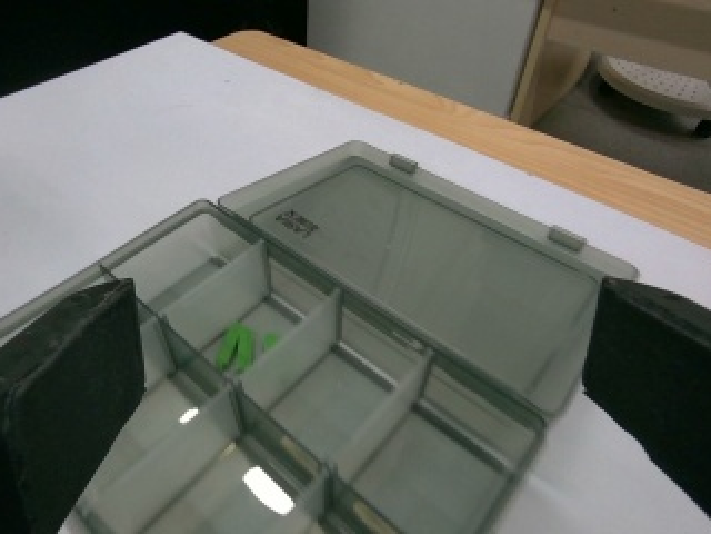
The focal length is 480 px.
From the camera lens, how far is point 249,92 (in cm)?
42.4

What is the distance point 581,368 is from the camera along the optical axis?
22.1 cm

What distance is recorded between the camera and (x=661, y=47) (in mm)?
1148

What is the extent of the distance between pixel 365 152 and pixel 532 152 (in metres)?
0.151

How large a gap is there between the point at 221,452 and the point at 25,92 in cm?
39.8

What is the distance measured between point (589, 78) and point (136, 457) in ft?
6.778

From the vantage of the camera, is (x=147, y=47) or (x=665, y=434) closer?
(x=665, y=434)

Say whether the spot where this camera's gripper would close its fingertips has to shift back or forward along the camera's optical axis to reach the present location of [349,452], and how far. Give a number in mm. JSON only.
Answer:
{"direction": "forward", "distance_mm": 57}

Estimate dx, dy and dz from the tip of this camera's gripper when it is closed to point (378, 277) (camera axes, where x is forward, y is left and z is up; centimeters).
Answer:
(15.9, -1.2, 0.1)

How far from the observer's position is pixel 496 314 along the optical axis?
0.844 ft

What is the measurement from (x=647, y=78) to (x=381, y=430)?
70.20 inches

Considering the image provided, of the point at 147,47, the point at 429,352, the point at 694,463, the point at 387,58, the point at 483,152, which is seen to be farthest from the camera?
the point at 387,58

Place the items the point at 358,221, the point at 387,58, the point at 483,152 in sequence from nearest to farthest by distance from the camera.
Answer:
the point at 358,221, the point at 483,152, the point at 387,58

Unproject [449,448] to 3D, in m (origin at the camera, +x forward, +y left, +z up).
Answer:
(0.209, -0.040, -0.077)

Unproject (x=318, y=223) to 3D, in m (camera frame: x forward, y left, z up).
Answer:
(0.290, 0.022, 0.026)

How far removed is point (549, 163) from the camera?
0.397 metres

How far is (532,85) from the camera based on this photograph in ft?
4.524

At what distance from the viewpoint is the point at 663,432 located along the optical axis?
78mm

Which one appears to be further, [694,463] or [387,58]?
[387,58]

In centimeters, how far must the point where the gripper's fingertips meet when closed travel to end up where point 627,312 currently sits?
5.4

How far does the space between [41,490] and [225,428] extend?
136mm

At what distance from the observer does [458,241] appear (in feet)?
0.967

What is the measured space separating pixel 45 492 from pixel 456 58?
4.999 ft

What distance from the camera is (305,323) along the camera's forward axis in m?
0.200

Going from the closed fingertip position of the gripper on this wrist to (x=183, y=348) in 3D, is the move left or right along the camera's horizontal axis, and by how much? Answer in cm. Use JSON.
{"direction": "left", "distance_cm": 7.2}

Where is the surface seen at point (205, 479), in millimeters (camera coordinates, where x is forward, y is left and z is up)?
(192, 61, -87)

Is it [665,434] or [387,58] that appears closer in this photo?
[665,434]
